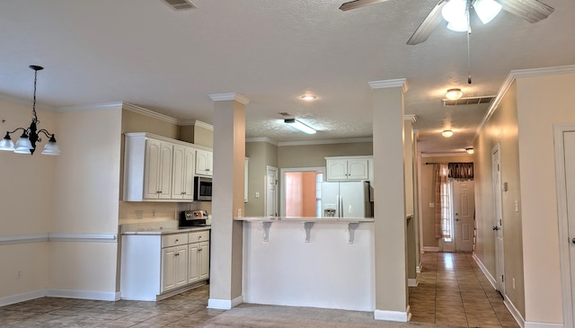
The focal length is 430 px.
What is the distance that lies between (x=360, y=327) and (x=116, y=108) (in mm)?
4115

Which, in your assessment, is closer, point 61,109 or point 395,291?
point 395,291

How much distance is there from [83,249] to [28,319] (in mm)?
1238

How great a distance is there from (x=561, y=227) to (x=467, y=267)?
470cm

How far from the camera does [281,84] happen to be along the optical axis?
4844 mm

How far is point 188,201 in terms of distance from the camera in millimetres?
6586

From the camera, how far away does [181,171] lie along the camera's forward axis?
6418mm

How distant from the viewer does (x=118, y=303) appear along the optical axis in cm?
537

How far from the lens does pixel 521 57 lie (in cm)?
389

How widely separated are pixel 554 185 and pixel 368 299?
2.25 m

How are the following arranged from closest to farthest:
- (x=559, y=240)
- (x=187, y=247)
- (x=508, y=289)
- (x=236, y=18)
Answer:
(x=236, y=18)
(x=559, y=240)
(x=508, y=289)
(x=187, y=247)

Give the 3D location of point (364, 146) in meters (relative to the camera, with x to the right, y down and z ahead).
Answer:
(1.57, -0.35, 8.77)

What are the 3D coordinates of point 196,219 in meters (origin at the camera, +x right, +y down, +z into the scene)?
(-1.46, 0.89, 6.86)

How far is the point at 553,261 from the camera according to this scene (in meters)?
4.09

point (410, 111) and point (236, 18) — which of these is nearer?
point (236, 18)

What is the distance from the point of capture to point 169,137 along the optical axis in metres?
6.54

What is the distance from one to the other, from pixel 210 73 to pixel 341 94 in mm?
1700

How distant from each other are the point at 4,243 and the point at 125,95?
2.33m

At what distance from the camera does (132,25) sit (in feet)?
10.6

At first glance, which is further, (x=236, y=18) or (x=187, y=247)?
(x=187, y=247)

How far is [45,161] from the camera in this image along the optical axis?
5871 mm

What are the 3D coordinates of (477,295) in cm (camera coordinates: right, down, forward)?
(262, 181, 589)

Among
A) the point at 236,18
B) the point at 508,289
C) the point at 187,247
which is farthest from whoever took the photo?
the point at 187,247
